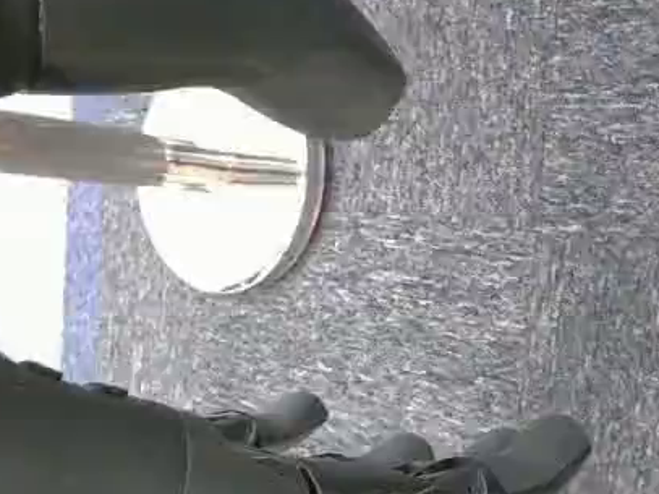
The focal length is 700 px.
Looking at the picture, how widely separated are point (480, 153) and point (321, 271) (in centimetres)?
23.2

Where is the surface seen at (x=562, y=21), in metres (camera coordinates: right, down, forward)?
(0.203, -0.195, 0.595)

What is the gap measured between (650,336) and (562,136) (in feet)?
0.608

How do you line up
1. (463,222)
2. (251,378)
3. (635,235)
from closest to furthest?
(635,235) → (463,222) → (251,378)

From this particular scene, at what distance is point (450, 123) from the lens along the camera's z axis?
672 mm

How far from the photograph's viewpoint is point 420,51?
69.5 centimetres

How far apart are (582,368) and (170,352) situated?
58.5cm

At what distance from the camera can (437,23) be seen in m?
0.681

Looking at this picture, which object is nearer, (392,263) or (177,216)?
(392,263)

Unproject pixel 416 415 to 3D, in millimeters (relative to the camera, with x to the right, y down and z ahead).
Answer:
(90, 171, 701)

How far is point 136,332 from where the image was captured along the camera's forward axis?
3.374 ft

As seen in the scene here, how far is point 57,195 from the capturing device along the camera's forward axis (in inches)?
44.98

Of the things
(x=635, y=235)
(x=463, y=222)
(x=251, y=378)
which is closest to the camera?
(x=635, y=235)

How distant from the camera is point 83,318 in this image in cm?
112.9

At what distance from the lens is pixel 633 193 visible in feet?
1.821

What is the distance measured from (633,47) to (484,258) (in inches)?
8.78

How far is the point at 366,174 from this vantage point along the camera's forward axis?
2.432ft

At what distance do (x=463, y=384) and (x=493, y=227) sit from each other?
0.154 metres

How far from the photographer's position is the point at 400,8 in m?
0.710

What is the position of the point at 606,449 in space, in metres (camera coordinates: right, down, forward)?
(0.236, 0.173, 0.571)

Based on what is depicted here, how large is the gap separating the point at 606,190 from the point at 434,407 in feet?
0.887

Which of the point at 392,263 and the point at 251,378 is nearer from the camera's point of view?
the point at 392,263

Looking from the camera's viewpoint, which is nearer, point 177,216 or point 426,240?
point 426,240
